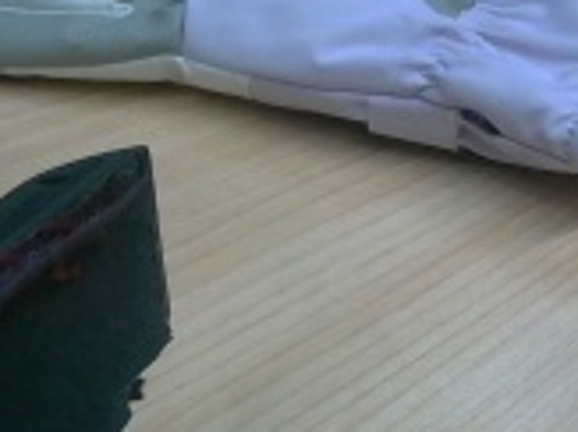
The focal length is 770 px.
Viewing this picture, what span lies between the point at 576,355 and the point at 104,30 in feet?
0.587

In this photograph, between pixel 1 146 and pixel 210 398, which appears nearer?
pixel 210 398

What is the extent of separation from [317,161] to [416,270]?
0.182ft

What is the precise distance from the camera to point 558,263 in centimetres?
18.2

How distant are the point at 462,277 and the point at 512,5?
92 mm

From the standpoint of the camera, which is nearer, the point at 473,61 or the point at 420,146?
the point at 473,61

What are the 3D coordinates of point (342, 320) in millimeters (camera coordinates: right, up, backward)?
(13, -23, -177)

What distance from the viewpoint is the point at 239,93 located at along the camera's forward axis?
241 mm

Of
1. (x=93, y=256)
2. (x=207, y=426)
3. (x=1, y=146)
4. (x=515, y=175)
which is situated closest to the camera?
(x=93, y=256)

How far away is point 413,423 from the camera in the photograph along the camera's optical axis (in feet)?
0.503

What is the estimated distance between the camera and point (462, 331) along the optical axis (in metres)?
0.169

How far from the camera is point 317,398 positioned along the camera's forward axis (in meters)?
0.161

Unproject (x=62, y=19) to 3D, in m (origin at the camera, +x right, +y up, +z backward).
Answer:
(-0.072, 0.065, -0.269)

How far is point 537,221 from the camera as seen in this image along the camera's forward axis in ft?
0.641

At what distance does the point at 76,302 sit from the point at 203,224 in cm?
13.3

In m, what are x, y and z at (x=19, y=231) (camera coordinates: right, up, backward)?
(-0.022, -0.001, -0.073)

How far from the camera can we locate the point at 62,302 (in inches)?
2.95

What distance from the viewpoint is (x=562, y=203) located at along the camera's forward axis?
0.653ft

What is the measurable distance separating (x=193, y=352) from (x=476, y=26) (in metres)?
0.117

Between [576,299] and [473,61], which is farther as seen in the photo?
[473,61]

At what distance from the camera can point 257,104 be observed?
256 millimetres

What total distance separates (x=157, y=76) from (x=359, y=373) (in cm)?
13.2

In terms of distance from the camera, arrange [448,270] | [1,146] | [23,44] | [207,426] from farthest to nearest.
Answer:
[23,44]
[1,146]
[448,270]
[207,426]
